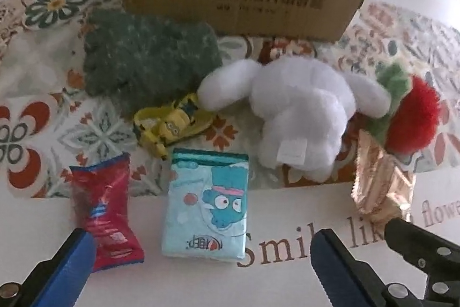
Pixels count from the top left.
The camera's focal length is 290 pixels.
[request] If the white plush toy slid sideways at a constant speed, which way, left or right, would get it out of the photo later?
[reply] left
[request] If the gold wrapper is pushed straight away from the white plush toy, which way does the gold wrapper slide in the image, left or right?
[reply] right
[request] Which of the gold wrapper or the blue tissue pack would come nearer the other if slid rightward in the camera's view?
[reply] the blue tissue pack
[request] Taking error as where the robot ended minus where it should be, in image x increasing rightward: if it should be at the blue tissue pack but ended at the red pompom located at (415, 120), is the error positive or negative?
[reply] positive
